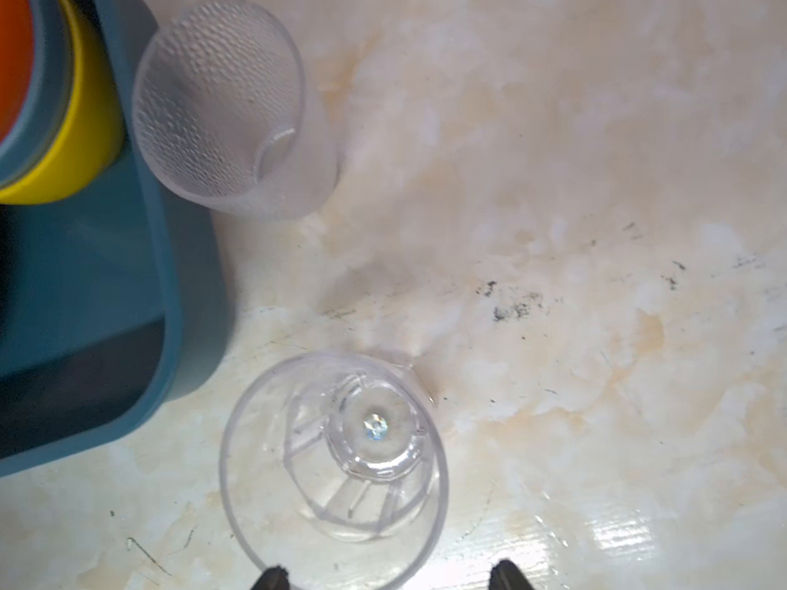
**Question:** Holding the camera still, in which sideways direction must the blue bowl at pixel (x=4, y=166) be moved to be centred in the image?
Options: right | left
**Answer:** right

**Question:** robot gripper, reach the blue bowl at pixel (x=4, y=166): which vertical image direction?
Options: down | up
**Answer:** up

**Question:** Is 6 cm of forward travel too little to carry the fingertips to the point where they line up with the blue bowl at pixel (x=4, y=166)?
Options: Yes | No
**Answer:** Yes

